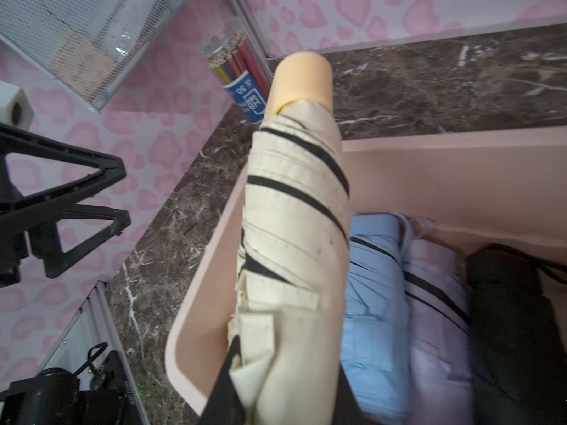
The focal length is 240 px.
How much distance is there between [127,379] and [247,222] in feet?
1.602

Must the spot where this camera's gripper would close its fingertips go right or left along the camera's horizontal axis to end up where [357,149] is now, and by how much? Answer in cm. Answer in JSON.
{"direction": "right", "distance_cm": 6.0}

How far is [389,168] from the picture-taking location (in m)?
0.199

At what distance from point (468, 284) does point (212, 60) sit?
360mm

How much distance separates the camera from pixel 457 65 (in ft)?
1.192

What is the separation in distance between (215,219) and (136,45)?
0.321 metres

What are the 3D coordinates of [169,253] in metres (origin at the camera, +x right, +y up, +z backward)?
(-0.244, -0.082, -0.488)

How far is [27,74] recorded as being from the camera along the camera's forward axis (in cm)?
38.9

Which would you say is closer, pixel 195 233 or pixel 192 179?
pixel 195 233

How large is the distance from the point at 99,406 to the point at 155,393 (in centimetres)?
7.7

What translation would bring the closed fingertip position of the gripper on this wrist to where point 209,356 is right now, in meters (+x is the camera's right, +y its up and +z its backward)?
(-0.064, -0.070, -0.114)

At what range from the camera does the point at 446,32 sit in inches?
16.13

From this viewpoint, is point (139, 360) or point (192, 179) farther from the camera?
point (192, 179)

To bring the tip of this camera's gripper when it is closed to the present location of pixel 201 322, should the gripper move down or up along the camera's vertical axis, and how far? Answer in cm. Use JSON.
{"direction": "down", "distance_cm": 4.1}

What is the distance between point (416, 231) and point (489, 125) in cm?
18.0

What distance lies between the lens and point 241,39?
299 mm

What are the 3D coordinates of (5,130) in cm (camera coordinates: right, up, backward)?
(-14.4, 3.9, -11.2)

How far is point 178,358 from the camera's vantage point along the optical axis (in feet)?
0.610

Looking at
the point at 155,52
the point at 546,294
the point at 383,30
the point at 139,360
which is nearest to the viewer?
the point at 546,294

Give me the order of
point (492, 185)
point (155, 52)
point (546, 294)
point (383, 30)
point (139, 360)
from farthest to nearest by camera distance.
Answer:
point (155, 52), point (383, 30), point (139, 360), point (546, 294), point (492, 185)

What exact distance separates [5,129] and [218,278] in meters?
0.169

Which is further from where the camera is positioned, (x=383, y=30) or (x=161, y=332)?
(x=383, y=30)

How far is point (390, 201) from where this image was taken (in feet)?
0.769

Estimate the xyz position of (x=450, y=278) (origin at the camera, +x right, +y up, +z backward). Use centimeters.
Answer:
(14.3, -5.3, -21.6)

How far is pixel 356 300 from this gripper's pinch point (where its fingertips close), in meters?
0.124

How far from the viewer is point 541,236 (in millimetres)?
198

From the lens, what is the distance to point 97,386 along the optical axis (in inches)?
15.31
